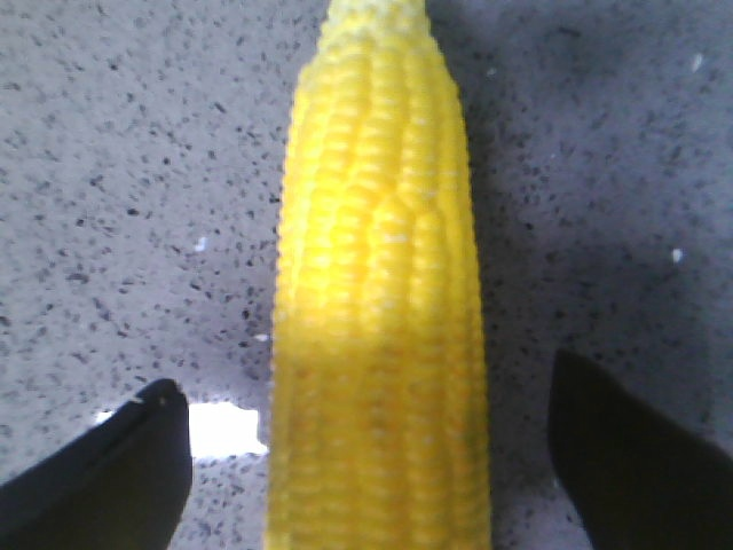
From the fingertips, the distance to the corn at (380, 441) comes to 0.01 m.
